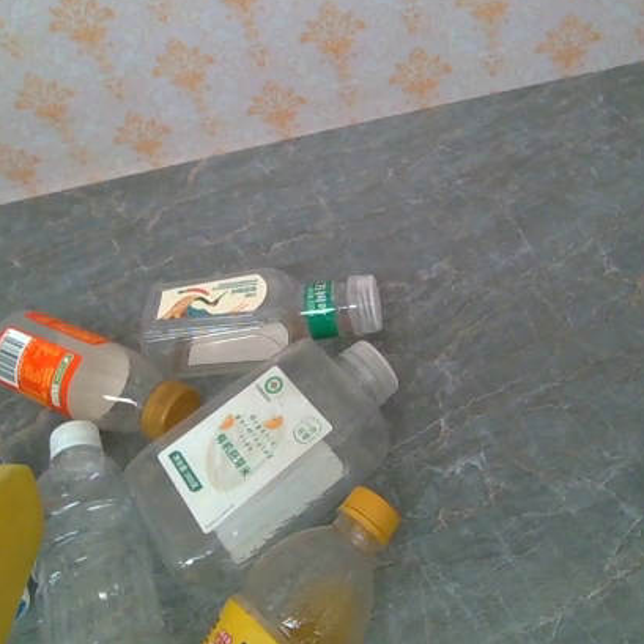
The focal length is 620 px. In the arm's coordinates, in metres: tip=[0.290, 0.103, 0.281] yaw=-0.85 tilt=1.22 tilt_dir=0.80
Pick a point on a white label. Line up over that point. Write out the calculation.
White label: pixel (232, 455)
Spot straight below the gripper: below the picture
Gap right in the picture: about -0.115 m
Gap up in the picture: about 0.120 m
Picture right, in the arm's axes = (cos(yaw), sin(yaw)) = (cos(-0.85), sin(-0.85)) = (0.660, -0.751)
Picture up, in the arm's axes = (-sin(yaw), cos(yaw)) = (0.751, 0.660)
Move = gap right * picture right + gap up * picture up = -0.115 * (0.660, -0.751) + 0.120 * (0.751, 0.660) = (0.014, 0.166) m
Goal = tip + move = (0.290, 0.103) + (0.014, 0.166) = (0.304, 0.269) m
Length of the move = sqrt(0.014^2 + 0.166^2) = 0.167 m
Lined up already (within 0.02 m)? 0.167 >= 0.02, so no
